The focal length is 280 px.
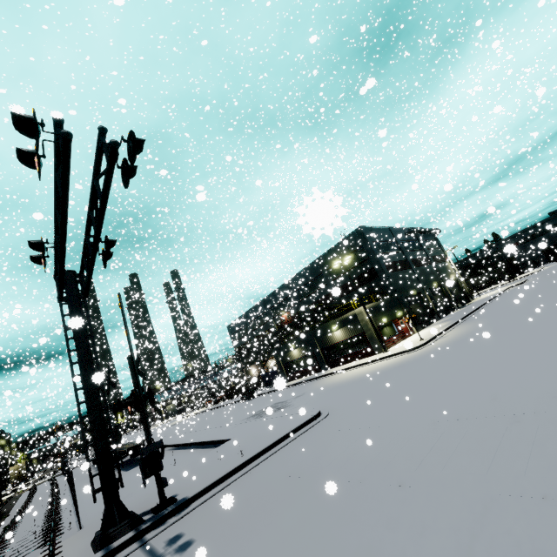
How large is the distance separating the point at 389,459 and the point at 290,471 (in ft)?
11.0

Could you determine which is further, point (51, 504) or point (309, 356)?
point (309, 356)

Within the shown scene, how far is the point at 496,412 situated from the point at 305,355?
29.7 metres

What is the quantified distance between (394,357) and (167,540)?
19.7 meters

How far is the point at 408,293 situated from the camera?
36.3 meters

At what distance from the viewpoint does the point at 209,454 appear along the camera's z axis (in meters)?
14.3

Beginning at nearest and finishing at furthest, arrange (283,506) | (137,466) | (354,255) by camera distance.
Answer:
(283,506) → (137,466) → (354,255)

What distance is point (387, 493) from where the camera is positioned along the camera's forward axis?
557 cm

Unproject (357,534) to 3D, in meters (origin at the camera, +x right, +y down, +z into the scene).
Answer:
(1.36, 4.42, 4.80)

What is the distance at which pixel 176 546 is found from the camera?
699 centimetres

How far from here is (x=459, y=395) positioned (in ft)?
30.0

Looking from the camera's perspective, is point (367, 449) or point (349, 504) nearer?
point (349, 504)

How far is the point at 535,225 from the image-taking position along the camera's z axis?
254 ft

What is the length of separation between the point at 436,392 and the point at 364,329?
1867cm

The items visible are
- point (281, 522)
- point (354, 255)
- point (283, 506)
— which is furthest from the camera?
point (354, 255)

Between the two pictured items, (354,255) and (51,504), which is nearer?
(51,504)

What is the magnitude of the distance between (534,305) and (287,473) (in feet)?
72.5

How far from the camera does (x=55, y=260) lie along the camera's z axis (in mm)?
9656

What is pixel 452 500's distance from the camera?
15.3ft

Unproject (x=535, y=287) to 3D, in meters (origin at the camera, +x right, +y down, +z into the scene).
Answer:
(28.71, 1.02, 31.09)

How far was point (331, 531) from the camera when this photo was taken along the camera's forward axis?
5156 mm

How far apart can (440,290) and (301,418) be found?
38796 mm

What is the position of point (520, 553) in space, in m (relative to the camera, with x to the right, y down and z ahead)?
(2.91, 3.32, 3.35)
